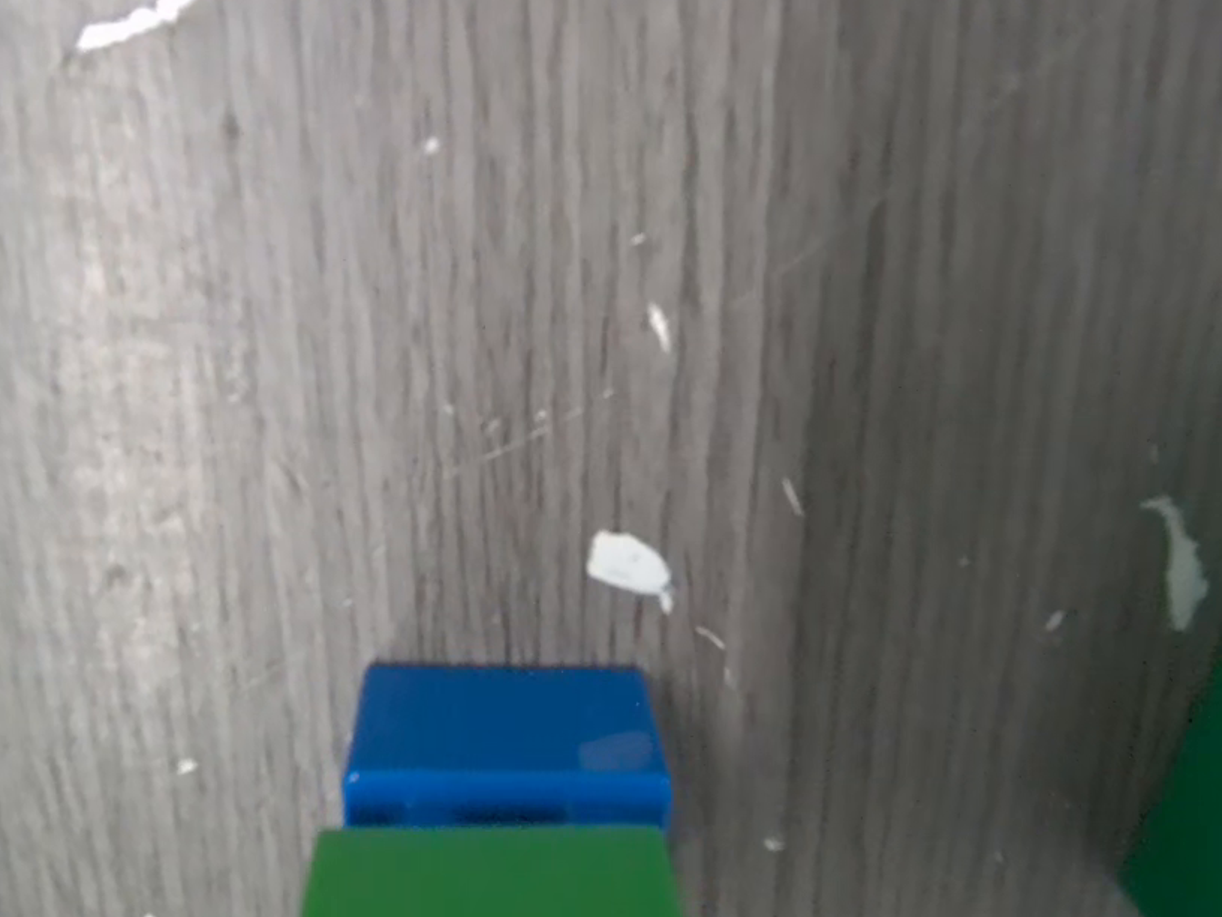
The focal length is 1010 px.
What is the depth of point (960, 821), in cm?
11.9
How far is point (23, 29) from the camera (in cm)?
9.2
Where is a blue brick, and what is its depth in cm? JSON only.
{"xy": [478, 745], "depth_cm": 9.8}
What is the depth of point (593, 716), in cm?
10.3
